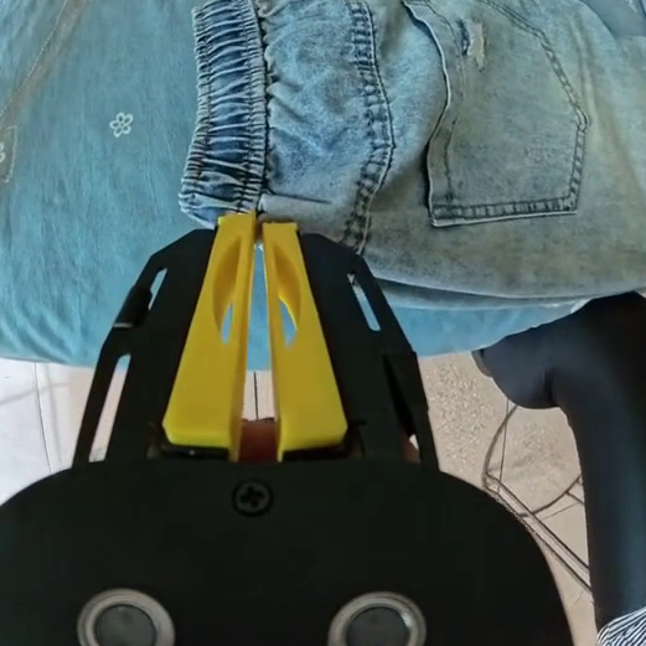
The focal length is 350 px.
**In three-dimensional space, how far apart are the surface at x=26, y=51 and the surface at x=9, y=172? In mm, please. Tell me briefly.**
Around 154 millimeters, point to point.

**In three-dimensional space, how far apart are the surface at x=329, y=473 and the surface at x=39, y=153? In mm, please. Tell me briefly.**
Around 345 millimeters, point to point.

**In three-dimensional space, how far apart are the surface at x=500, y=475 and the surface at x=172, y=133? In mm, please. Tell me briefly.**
Around 1131 millimeters, point to point.

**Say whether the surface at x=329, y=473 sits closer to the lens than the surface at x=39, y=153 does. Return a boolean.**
true

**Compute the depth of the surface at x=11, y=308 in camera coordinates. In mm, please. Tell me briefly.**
Roughly 229 millimeters.

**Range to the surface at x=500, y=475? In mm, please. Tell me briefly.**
939 millimeters.

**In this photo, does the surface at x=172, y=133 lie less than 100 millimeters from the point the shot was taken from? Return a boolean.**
false

